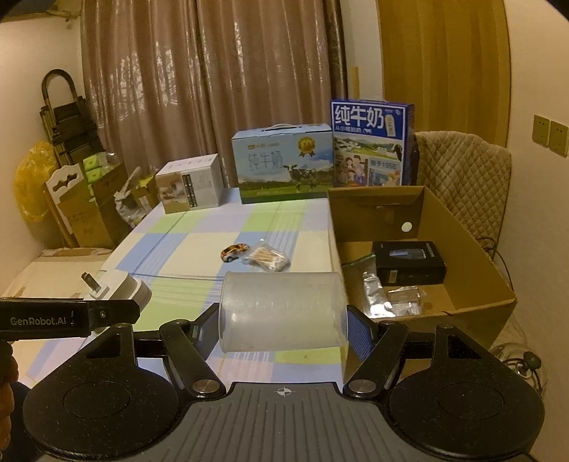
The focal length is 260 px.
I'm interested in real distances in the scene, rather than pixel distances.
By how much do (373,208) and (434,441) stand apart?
1.707ft

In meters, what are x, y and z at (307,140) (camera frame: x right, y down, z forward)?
(0.062, -0.282, 0.666)

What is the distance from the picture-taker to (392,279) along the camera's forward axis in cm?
43.4

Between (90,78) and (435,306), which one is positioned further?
(90,78)

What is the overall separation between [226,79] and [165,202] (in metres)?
1.083

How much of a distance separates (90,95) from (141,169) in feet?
3.427

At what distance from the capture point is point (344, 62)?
121.7 cm

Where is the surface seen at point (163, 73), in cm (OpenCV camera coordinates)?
(-77.2, -111.5, 131.8)

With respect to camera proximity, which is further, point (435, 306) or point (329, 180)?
point (329, 180)

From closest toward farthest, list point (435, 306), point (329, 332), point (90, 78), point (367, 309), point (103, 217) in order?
point (329, 332) → point (367, 309) → point (435, 306) → point (103, 217) → point (90, 78)

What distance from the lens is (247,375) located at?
335mm

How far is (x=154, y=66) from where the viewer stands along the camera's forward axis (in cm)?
129.6

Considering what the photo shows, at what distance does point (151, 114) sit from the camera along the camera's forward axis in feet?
4.895

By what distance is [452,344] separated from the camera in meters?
0.074

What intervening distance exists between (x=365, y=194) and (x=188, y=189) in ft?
1.664

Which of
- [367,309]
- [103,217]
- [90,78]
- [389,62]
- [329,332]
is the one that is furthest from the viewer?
[90,78]

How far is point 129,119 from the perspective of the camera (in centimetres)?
150.6

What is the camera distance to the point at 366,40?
0.693m

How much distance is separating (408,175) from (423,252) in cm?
31.0

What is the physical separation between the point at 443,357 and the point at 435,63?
34.63 inches

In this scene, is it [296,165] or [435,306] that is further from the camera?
[296,165]

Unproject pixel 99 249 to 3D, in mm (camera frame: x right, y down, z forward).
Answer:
(-980, 16, 1179)

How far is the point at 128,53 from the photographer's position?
1.213 metres
